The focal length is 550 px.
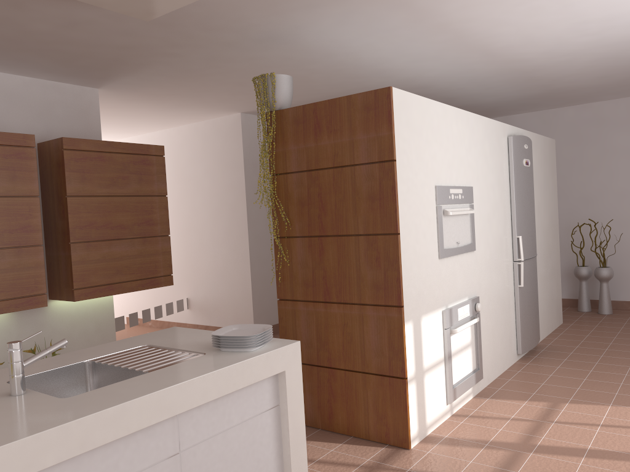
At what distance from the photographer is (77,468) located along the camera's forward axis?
1546 mm

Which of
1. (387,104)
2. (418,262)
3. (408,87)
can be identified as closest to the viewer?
(387,104)

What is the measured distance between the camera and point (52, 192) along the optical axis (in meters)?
4.07

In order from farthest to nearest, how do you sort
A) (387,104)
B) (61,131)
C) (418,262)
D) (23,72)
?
1. (61,131)
2. (23,72)
3. (418,262)
4. (387,104)

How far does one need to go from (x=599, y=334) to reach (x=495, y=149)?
7.90 ft

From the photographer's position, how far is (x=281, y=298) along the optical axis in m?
3.50

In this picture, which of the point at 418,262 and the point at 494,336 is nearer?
the point at 418,262

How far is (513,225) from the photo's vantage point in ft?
15.0

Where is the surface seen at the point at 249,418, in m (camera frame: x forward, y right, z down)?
(2.12, -0.25, 0.71)

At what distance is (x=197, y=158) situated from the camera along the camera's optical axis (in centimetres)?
641

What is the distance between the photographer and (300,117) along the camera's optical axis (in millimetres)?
3318

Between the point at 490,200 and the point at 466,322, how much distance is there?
3.38ft

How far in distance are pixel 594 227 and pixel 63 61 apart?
18.9 ft

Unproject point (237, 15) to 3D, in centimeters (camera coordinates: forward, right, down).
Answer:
(312, -45, -126)

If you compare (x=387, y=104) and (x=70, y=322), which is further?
(x=70, y=322)

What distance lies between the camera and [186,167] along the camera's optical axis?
6.53m

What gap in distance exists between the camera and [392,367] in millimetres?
3046

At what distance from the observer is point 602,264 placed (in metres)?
6.32

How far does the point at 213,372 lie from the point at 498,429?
6.76 ft

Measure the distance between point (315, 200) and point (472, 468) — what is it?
1.69 metres

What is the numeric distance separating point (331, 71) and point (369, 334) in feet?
7.68

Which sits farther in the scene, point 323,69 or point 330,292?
point 323,69

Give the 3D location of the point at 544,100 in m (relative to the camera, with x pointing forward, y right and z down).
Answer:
(6.26, 2.63, -1.56)
